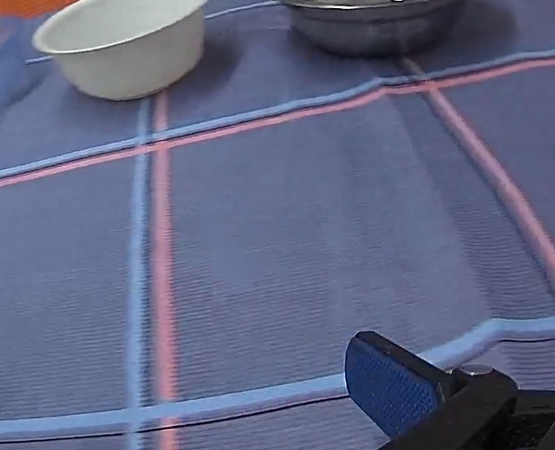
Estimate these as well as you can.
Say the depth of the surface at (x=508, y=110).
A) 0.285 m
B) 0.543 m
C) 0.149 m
A) 0.285 m
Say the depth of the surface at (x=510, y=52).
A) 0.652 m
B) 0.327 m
B) 0.327 m
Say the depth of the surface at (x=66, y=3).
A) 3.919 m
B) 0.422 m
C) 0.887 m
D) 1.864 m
C) 0.887 m
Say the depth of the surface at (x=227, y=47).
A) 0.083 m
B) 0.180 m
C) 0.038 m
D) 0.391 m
D) 0.391 m
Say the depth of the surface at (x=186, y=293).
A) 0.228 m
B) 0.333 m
A) 0.228 m
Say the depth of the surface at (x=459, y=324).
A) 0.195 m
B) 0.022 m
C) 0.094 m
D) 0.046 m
A) 0.195 m
